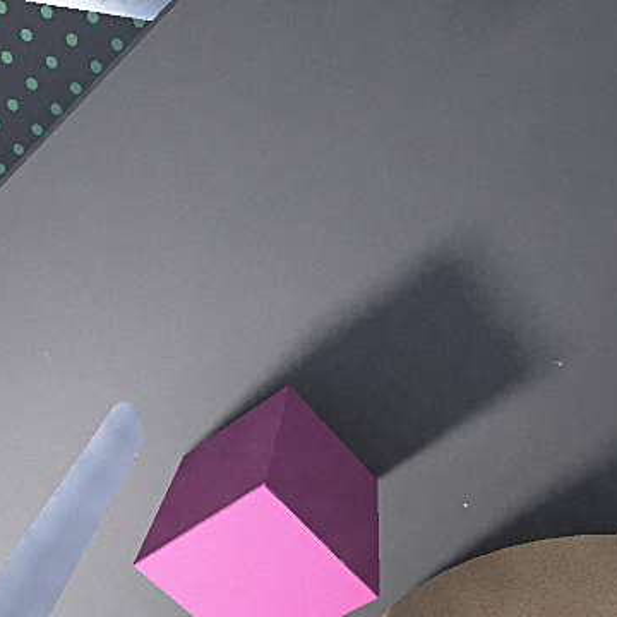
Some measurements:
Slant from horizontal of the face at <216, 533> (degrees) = 0
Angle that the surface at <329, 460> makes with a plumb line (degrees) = 0
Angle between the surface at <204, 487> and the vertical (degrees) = 0
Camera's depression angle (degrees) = 66
